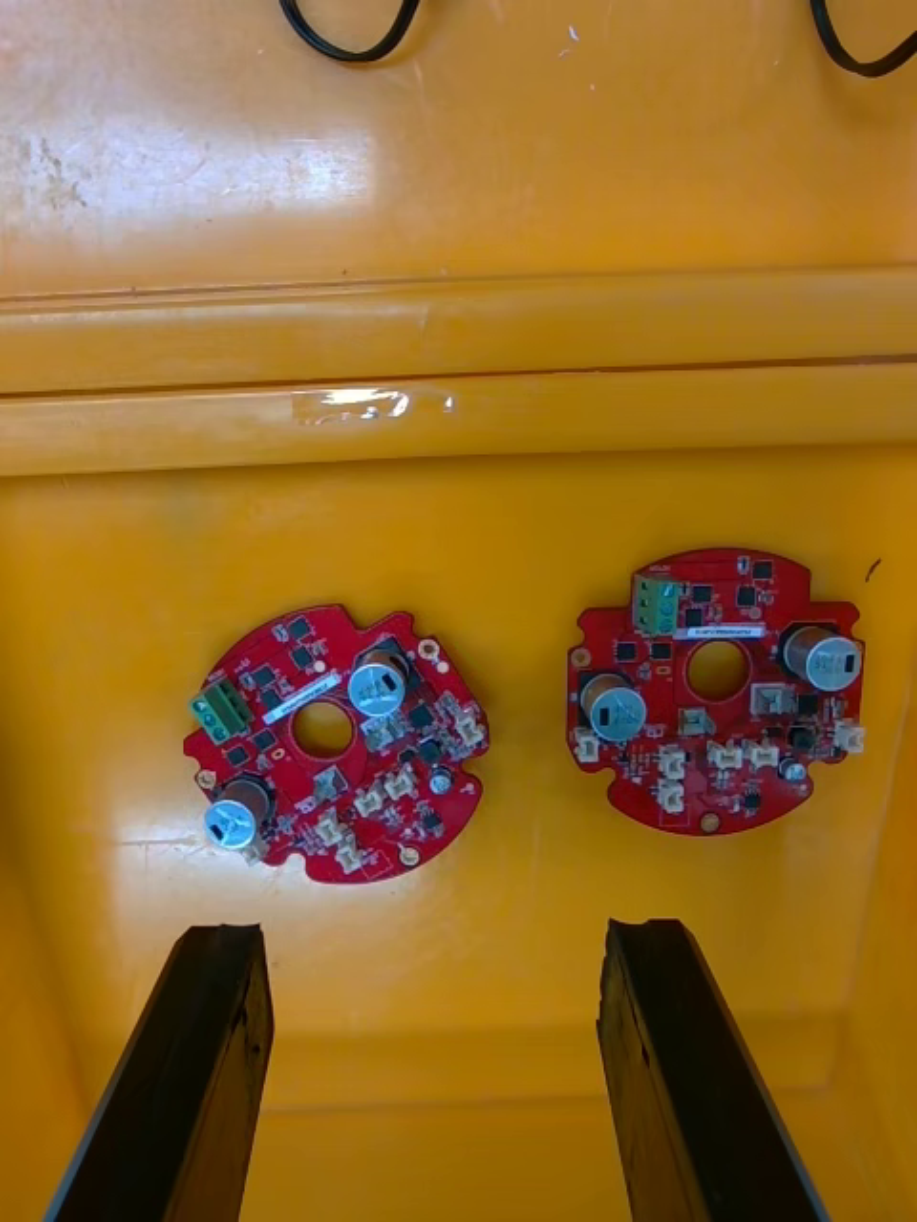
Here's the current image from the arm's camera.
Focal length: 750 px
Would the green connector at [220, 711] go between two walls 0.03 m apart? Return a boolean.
true

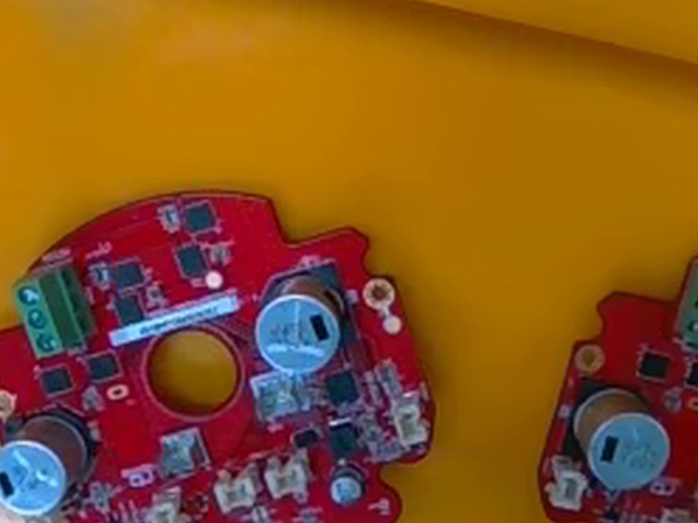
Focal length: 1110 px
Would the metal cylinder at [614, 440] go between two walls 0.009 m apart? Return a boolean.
false

